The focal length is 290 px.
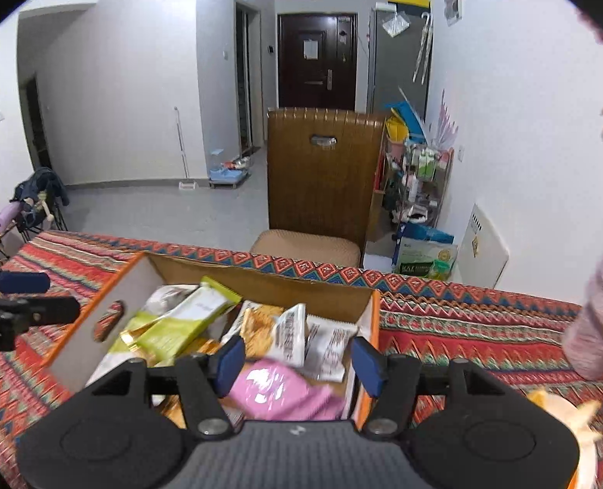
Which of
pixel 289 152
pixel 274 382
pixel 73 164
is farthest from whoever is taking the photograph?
pixel 73 164

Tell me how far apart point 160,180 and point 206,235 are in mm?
1291

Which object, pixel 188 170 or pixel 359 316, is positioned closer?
pixel 359 316

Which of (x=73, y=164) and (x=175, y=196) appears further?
(x=73, y=164)

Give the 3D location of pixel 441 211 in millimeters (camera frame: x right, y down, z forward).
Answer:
(892, -231, 1683)

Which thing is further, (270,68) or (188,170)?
(270,68)

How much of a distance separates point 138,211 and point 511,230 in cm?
266.9

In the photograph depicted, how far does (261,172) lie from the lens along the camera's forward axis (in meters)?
2.95

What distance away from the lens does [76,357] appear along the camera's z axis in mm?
238

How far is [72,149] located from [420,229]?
13.005ft

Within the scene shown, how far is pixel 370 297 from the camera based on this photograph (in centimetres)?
31.3

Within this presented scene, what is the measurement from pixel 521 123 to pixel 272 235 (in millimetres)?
991

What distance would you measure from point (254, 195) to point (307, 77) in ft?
8.38

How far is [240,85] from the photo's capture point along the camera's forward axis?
9.920 feet

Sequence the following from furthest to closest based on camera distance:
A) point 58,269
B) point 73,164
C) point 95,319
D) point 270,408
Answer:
1. point 73,164
2. point 58,269
3. point 95,319
4. point 270,408

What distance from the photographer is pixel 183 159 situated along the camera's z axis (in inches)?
100.93

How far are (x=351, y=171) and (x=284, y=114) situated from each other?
30.1 centimetres

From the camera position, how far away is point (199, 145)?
246.1cm

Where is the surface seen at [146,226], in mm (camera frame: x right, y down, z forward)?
(-1246, -167, 2077)

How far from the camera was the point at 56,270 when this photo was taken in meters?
0.44

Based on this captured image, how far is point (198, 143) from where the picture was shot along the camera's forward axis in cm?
245.3

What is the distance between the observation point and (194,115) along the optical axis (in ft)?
7.55

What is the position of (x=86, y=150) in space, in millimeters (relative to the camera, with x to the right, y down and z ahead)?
(-2612, -1248, 2668)
